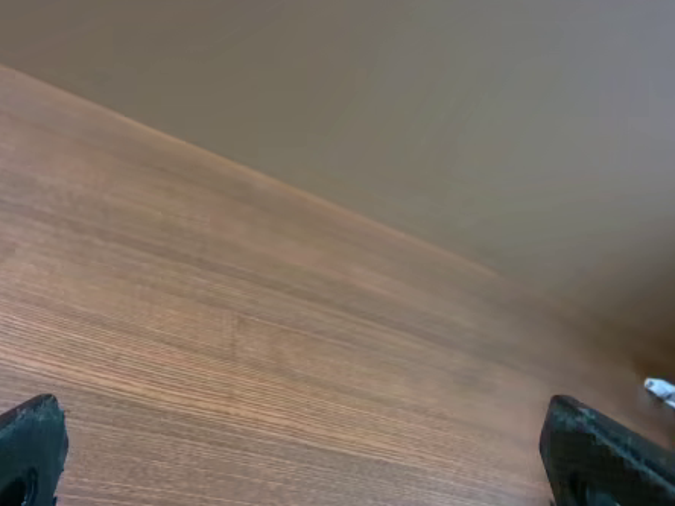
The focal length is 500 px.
[request] Which is the closer of the two, point (510, 313) or point (131, 101)?
[reply] point (131, 101)
[request] Which one is more distant from the lens: point (642, 341) or point (434, 120)?
[reply] point (642, 341)
[request] What depth would a depth sensor at the camera report for point (259, 134)? Round it. Say it as you would aloud.
[reply] fifty-eight centimetres
[request] Point (558, 2) is less than 30 centimetres from camera, true?
[reply] no
[request] Camera distance of point (318, 216)? Round it. Say it as you would aloud.
[reply] sixty centimetres
